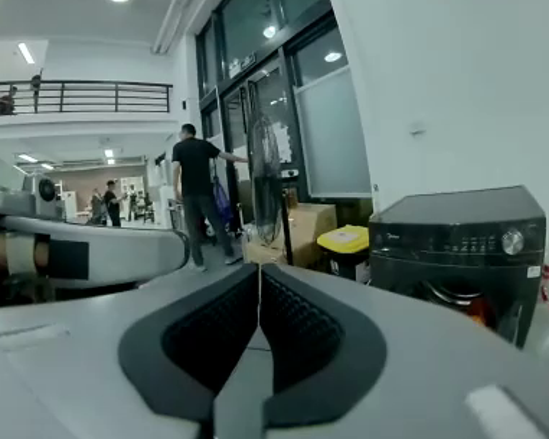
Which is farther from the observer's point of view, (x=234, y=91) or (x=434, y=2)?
(x=234, y=91)

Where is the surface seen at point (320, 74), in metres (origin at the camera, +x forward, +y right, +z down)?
(1.888, 0.502, -1.465)

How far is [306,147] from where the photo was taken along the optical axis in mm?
2245

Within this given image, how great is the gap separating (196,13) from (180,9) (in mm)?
383

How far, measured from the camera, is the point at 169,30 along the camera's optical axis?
3237mm

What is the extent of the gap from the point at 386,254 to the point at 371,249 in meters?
0.068

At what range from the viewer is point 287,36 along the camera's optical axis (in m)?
1.824

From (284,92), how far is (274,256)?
1.734 metres

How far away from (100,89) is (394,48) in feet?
17.575

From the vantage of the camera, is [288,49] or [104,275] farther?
[288,49]

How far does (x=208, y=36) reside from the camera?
126.92 inches

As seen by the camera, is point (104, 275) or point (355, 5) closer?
point (104, 275)

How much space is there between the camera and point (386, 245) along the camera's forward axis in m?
0.769

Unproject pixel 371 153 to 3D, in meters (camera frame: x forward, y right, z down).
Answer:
(1.402, 0.677, -0.432)

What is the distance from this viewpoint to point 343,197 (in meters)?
2.141

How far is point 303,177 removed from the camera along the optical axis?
2.328 meters

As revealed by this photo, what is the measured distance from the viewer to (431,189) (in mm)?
1187
